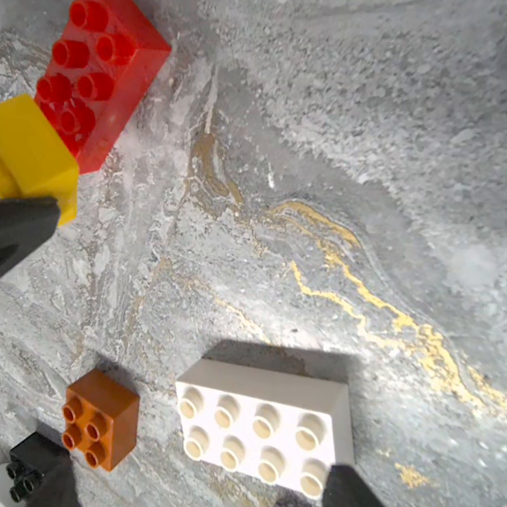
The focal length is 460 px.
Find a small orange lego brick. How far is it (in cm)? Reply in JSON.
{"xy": [100, 411], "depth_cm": 21.7}
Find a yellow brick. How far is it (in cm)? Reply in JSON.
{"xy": [27, 164], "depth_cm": 15.0}
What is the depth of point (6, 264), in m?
0.151
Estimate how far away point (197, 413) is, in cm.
17.8
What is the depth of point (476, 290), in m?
0.135
